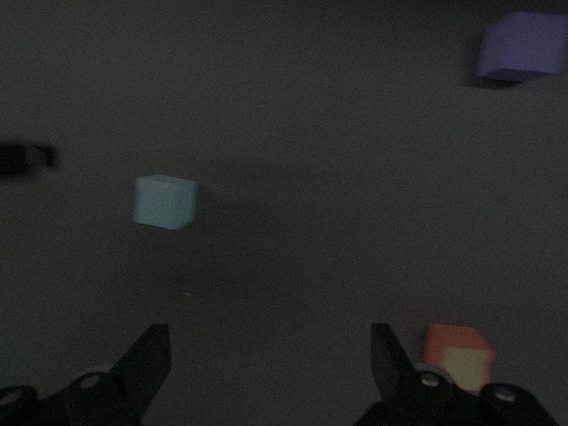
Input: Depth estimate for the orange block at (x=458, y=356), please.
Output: 0.468 m
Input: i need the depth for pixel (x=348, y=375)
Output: 0.548 m
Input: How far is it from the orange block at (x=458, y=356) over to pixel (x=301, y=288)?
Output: 0.237 m
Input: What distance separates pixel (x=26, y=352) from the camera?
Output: 0.596 m
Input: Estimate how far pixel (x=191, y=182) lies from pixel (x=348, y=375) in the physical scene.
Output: 0.391 m
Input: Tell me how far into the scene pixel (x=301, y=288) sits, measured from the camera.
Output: 0.526 m
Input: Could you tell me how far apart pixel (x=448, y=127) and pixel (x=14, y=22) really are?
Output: 0.626 m
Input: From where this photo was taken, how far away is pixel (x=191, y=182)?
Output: 0.508 m
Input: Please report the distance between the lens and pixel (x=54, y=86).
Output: 0.499 m
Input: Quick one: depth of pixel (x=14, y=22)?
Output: 0.487 m
